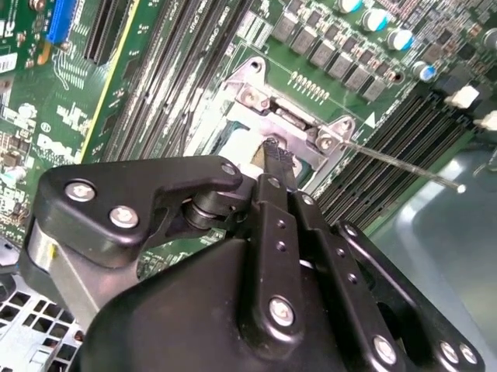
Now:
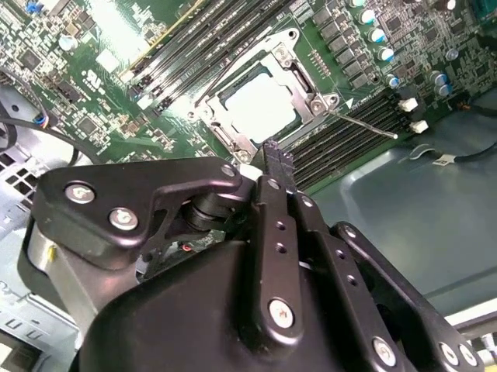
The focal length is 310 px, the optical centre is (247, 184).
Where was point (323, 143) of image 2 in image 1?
[354, 182]
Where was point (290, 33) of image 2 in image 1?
[253, 65]
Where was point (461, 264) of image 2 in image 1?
out of view
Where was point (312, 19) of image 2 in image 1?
[274, 36]
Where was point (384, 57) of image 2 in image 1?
[398, 45]
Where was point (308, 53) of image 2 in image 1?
[288, 81]
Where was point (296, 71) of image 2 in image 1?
[279, 110]
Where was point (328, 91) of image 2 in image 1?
[334, 118]
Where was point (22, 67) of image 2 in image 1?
out of view
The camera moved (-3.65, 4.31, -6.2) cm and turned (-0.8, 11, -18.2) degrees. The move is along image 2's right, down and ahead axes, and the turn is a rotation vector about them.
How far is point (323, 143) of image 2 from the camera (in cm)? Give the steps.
Match in image 1: (354, 182)
Lens distortion: small
Without the rotation = (354, 182) rotated by (0.8, -11, 18.2) degrees = (288, 201)
Parallax in y = 201 - 143 = 58 px
Pixels from centre = 201 - 184 = 17 px
Depth = (focal length · move down - pixels from centre · move ahead) / parallax = (310 · 4.31 - 17 · (-6.2)) / 58 = (1336.1 - (-105.4)) / 58 = 1441.5 / 58 = 24.9 cm
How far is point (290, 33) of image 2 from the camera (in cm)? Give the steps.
Match in image 1: (253, 65)
Lens distortion: small
Without the rotation = (253, 65) rotated by (0.8, -11, 18.2) degrees = (232, 58)
Parallax in x = 232 - 290 = -58 px
Pixels from centre = 232 - 247 = -15 px
Depth = (focal length · move right - pixels from centre · move ahead) / parallax = (310 · (-3.65) - (-15) · (-6.2)) / (-58) = (-1131.5 - 93) / (-58) = -1224.5 / (-58) = 21.1 cm
